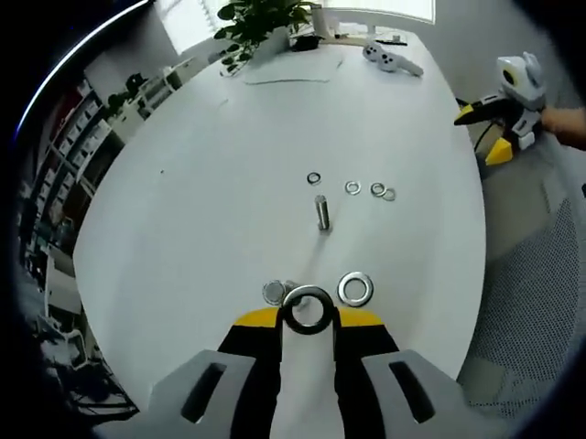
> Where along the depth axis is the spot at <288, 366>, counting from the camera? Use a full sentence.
In camera coordinates, the spot at <288, 366> has a depth of 15.9 cm.
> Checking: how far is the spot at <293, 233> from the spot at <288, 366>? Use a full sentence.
The spot at <288, 366> lies at a distance from the spot at <293, 233> of about 14.9 cm.
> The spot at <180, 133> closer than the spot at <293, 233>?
No.
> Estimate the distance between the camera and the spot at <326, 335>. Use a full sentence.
From the viewpoint of this photo, the spot at <326, 335> is 16.9 cm away.
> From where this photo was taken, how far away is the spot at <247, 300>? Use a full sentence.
The spot at <247, 300> is at a depth of 19.6 cm.
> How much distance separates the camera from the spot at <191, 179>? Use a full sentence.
The spot at <191, 179> appears at a camera distance of 29.6 cm.
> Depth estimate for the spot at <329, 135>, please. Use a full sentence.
The spot at <329, 135> has a depth from the camera of 27.8 cm.
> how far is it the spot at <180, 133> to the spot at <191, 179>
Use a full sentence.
The Euclidean distance from the spot at <180, 133> to the spot at <191, 179> measures 21.9 cm.
